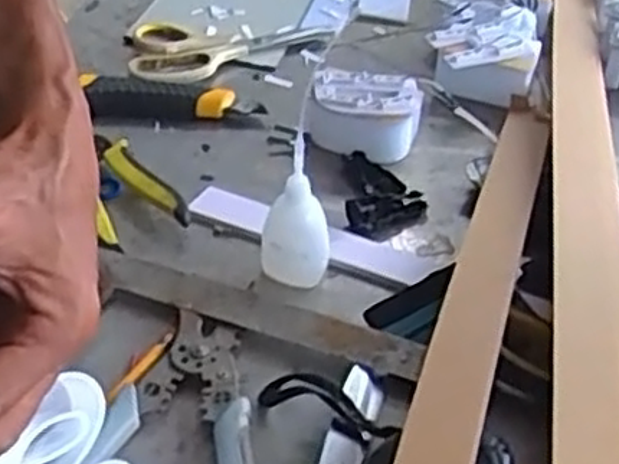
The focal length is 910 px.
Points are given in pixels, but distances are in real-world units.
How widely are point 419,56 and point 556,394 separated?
1.449 ft

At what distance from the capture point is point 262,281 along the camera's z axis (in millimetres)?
600

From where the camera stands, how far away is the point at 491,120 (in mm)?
750

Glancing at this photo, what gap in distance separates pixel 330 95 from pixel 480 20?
0.19m

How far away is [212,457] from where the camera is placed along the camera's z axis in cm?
51.7

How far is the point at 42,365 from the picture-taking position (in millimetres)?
365

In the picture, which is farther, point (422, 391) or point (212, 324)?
point (212, 324)

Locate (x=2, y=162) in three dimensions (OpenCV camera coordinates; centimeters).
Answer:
(-11.6, -2.7, 36.3)

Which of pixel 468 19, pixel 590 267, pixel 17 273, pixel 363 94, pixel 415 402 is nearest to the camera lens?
pixel 17 273

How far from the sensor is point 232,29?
83.7 cm

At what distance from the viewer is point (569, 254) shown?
561 mm

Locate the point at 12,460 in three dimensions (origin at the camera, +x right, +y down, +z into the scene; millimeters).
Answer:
(-141, 108, 464)

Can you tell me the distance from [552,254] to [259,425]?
0.21 metres

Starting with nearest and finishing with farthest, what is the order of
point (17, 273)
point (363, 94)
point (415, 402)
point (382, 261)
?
point (17, 273)
point (415, 402)
point (382, 261)
point (363, 94)

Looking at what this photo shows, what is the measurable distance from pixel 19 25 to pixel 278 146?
321 millimetres

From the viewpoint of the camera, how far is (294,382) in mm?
543

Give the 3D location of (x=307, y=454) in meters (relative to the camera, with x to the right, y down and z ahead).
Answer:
(0.000, 0.122, 0.516)

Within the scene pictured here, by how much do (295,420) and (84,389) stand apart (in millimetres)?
119

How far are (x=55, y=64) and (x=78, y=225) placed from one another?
7.6cm

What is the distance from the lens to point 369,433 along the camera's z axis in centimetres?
51.4

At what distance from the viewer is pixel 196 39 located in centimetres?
80.5

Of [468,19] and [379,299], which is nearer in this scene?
[379,299]

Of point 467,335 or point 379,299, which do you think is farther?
point 379,299
